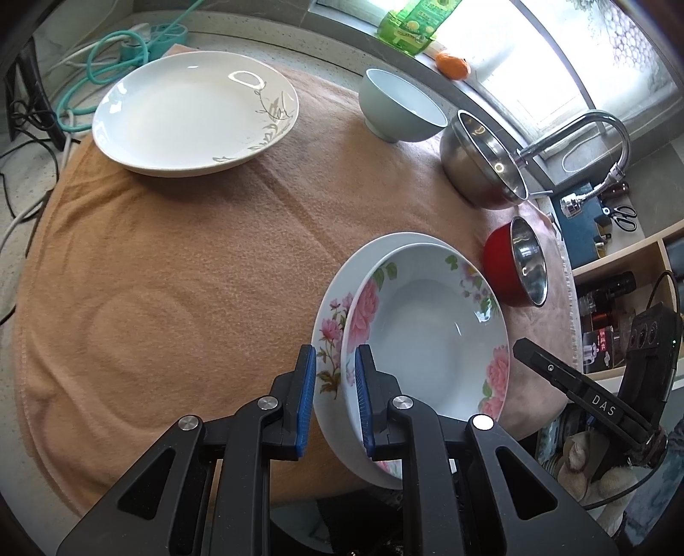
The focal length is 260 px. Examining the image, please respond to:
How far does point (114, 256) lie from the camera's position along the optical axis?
0.126 meters

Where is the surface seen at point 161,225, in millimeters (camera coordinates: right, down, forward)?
(-119, -40, 146)

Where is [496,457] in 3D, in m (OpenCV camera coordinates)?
(0.044, 0.048, 0.051)

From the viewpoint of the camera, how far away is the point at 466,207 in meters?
0.301

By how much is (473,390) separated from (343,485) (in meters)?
0.138

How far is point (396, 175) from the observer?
0.255m

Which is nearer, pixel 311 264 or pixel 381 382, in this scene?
pixel 381 382

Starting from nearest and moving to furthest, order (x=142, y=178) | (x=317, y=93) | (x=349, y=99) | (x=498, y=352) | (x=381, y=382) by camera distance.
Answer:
(x=381, y=382), (x=142, y=178), (x=498, y=352), (x=317, y=93), (x=349, y=99)

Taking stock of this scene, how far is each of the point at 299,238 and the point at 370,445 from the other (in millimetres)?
150

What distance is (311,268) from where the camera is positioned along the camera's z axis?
187 mm

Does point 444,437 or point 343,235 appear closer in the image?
point 444,437

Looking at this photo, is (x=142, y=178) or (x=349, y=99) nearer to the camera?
(x=142, y=178)

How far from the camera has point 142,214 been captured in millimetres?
141

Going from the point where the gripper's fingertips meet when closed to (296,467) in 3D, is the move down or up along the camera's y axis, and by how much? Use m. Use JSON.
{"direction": "down", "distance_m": 0.087}

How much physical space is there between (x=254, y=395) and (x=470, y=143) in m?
0.311

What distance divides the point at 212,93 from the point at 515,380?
18.72 inches

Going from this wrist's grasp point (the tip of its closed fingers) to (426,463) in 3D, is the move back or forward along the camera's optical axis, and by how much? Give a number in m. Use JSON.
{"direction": "back", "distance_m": 0.078}

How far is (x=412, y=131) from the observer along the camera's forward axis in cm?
23.4

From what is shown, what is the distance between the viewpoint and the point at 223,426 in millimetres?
70

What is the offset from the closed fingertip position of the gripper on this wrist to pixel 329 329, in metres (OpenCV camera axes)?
(-0.005, -0.008, 0.022)

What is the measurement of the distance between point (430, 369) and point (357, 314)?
0.097 metres

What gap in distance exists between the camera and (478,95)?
0.442 m

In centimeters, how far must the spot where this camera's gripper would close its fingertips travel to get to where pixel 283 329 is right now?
5.0

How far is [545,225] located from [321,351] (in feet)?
2.036

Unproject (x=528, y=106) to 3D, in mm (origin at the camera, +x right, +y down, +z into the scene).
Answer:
(579, -540, 500)

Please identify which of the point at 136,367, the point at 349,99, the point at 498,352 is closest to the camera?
the point at 136,367

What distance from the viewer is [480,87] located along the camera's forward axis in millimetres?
441
